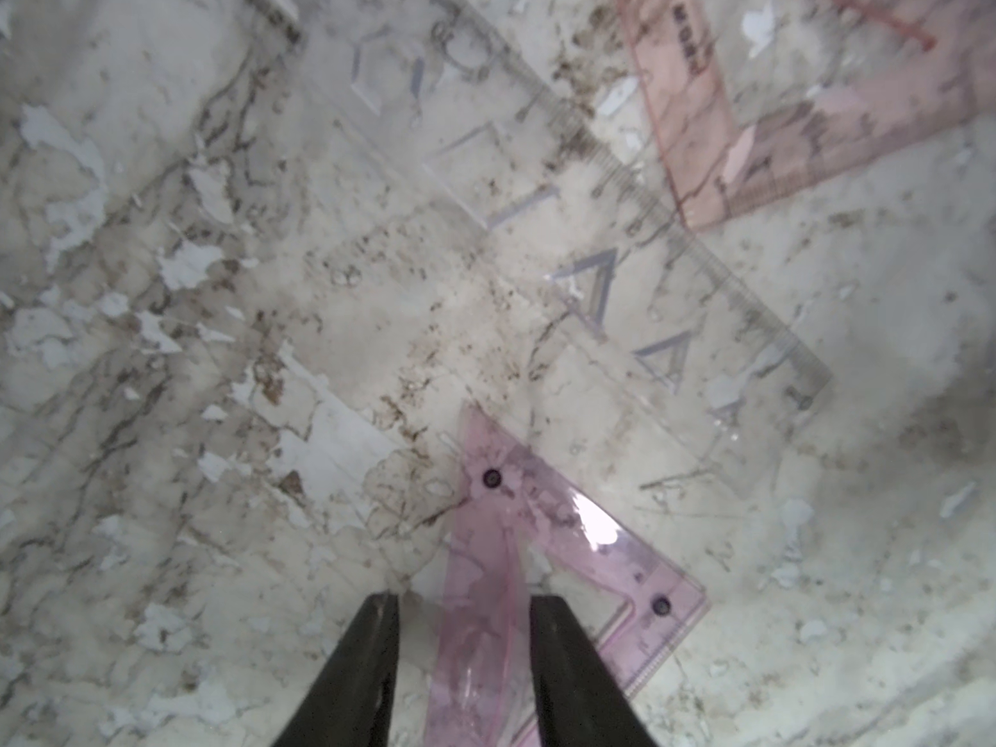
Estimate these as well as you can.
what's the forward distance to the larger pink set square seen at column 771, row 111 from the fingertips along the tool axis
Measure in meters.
0.036 meters

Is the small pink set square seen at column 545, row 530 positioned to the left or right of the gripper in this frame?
right

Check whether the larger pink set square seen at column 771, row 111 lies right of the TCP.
yes

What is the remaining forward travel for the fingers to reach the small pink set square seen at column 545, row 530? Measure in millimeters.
9 millimeters

